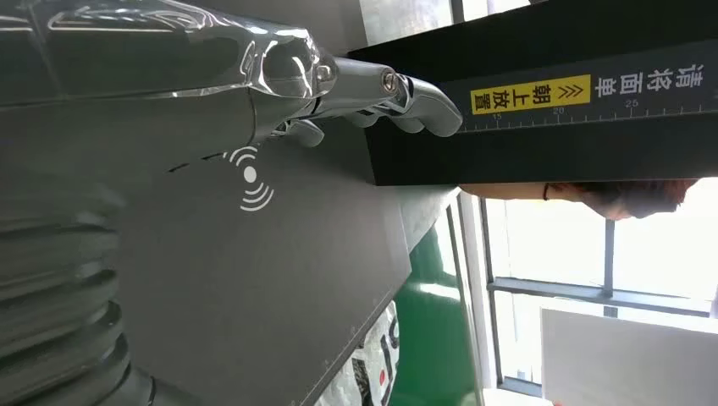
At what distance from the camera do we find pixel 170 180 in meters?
0.196

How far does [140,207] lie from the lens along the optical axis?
0.182 meters
